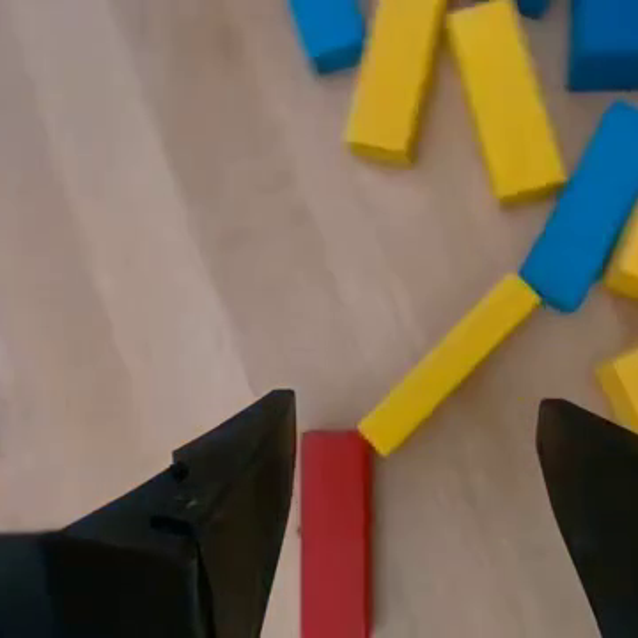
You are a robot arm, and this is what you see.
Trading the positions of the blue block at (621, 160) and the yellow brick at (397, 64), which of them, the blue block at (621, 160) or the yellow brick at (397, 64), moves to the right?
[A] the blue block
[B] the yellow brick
B
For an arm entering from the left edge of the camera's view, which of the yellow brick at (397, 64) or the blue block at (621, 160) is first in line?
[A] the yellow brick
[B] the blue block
A
